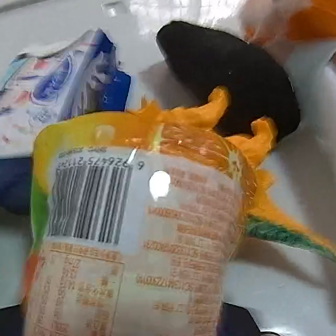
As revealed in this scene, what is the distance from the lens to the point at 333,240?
139 mm

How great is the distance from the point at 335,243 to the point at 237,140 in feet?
0.238

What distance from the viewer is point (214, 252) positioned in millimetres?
80

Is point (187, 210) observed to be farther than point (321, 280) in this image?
No

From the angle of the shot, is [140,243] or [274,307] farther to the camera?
[274,307]

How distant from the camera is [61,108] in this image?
107mm

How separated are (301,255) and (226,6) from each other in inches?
9.07

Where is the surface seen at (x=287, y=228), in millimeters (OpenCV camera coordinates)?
(47, 22, 115)

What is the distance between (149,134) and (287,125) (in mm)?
93

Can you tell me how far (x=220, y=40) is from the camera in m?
0.154

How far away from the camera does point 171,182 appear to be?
80mm

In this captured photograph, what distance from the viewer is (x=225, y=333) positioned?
0.083 metres

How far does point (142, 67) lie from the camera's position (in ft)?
0.662

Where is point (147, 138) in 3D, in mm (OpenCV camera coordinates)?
(-5, -8, 84)

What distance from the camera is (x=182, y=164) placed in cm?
8.3

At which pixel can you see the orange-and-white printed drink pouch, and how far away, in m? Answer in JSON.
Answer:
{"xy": [131, 261], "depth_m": 0.071}

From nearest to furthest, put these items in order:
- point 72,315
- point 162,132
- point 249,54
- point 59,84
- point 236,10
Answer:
point 72,315 → point 162,132 → point 59,84 → point 249,54 → point 236,10

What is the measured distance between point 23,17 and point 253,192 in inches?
10.10
